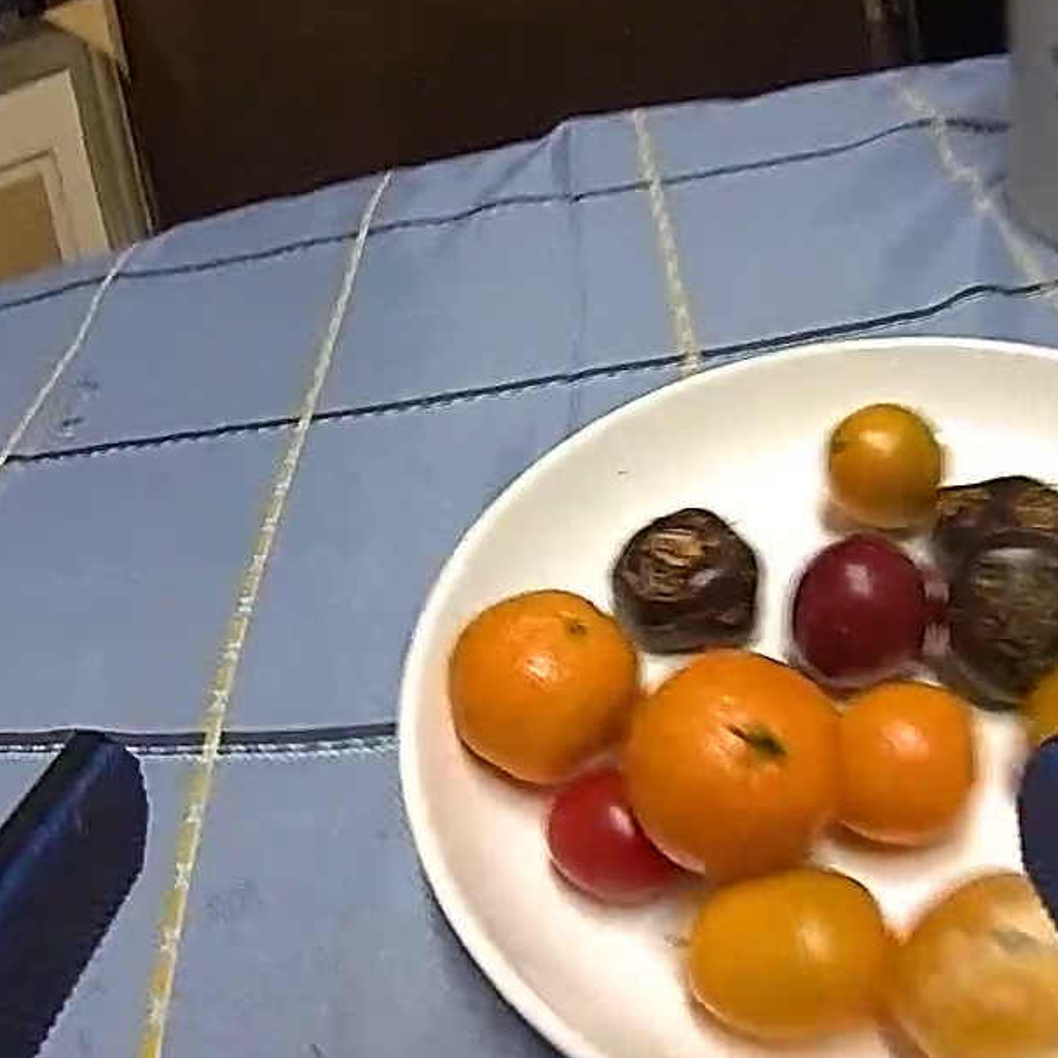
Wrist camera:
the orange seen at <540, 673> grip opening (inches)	1.7
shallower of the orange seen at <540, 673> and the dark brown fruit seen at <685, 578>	orange
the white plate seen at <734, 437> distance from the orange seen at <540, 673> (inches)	4.9
